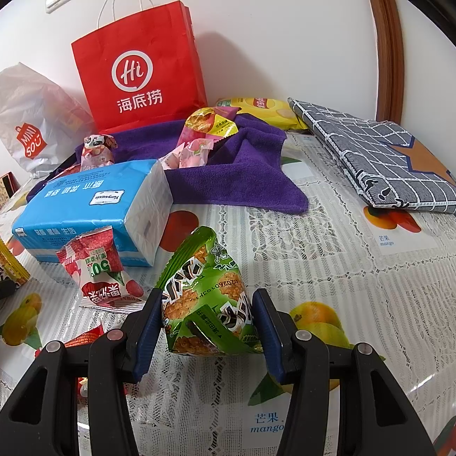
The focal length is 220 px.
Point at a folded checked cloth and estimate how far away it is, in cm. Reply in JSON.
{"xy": [380, 158], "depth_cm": 21.6}
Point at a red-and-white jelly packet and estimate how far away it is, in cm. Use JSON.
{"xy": [96, 270], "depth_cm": 12.4}
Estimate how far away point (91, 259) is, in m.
0.122
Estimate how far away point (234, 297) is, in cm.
9.5
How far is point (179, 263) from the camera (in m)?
0.115
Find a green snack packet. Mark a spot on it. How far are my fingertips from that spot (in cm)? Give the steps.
Where the fingertips would meet: at (211, 298), depth ≈ 12.9 cm
Green snack packet: at (205, 298), depth ≈ 9.5 cm
Ahead = object depth − fingertip depth = 9.5 − 12.9 = -3.4 cm
Right of the fingertips ≈ -0.3 cm
Down from the fingertips ≈ -1.0 cm
Distance = √(ahead² + right² + down²) = √((-3.4)² + (-0.3)² + (-1.0)²) = 3.6 cm
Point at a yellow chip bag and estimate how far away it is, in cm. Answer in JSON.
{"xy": [257, 107], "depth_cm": 34.7}
